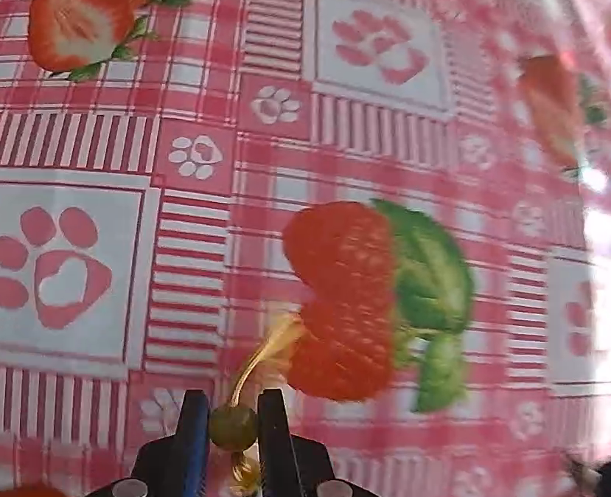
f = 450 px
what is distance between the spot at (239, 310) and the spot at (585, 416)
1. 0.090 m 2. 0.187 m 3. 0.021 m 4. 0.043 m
2

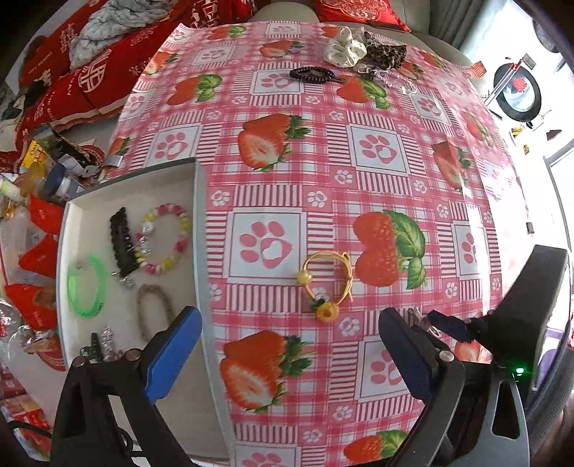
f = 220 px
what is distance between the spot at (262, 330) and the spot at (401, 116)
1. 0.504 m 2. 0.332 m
2

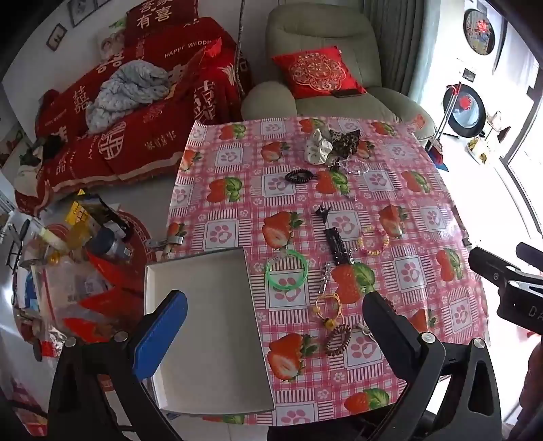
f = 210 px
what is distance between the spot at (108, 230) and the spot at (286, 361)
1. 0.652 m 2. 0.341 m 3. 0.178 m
1

